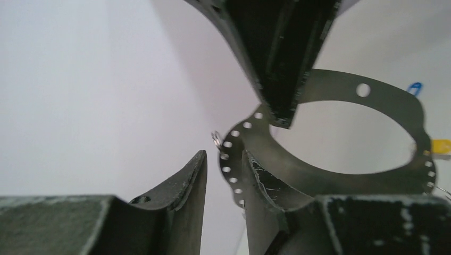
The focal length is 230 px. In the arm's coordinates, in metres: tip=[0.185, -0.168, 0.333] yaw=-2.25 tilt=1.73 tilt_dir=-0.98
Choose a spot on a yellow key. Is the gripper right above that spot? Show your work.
Yellow key: pixel (440, 145)
Going straight down, the gripper lands: right of the image
Gap right in the image ≈ 0.061 m, after correcting for the viewing angle (in raw pixels, the point is left of the landing spot)
Gap up in the image ≈ 0.156 m
Image right, in the arm's axes = (cos(yaw), sin(yaw)) = (cos(-2.25), sin(-2.25)) = (-0.628, -0.778)
Image up, in the arm's axes = (-sin(yaw), cos(yaw)) = (0.778, -0.628)
Move = gap right · image right + gap up · image up = 0.061 · (-0.628, -0.778) + 0.156 · (0.778, -0.628) = (0.083, -0.145) m
Goal = tip + move = (0.185, -0.168) + (0.083, -0.145) = (0.268, -0.313) m
Length of the move = √(0.083² + (-0.145)²) = 0.167 m
Lined up (within 0.02 m)? 0.167 ≥ 0.02, so no
